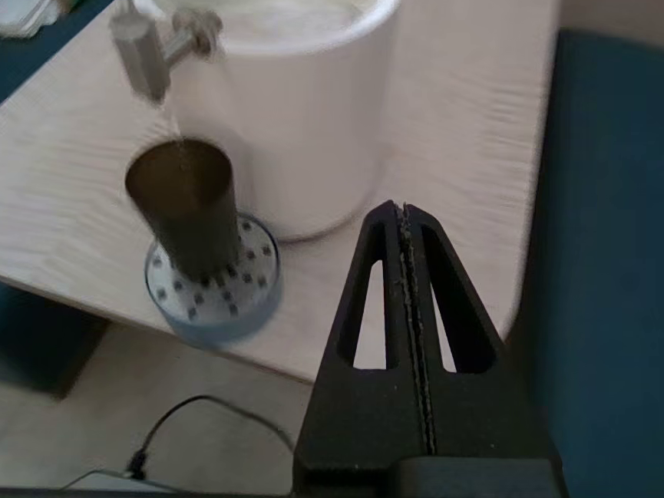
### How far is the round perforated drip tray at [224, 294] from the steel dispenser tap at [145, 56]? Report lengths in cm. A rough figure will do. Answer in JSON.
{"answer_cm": 21}

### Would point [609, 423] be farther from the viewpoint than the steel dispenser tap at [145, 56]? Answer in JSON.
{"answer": true}

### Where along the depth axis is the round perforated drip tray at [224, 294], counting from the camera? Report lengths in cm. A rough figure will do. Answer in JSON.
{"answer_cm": 44}

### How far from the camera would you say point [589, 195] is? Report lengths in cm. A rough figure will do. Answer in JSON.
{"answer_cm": 93}

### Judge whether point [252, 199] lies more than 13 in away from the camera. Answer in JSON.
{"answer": true}

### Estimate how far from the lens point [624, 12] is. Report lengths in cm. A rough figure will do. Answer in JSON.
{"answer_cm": 119}

